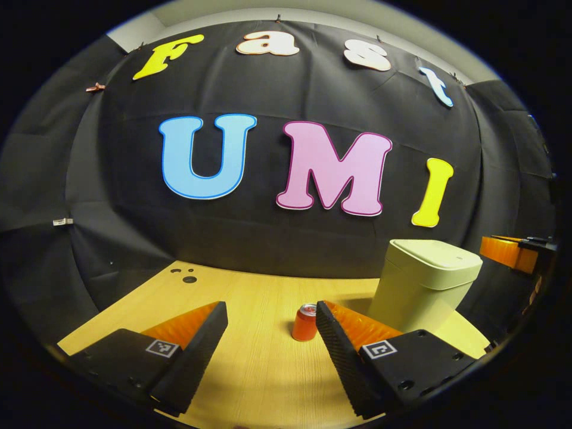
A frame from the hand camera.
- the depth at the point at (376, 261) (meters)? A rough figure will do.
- 0.63 meters
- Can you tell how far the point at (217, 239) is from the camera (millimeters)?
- 646 millimeters
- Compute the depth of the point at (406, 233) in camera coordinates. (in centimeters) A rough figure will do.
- 58 centimeters
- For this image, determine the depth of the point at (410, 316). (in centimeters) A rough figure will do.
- 26 centimeters
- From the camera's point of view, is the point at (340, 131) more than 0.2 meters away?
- yes
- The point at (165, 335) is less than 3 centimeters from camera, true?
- no
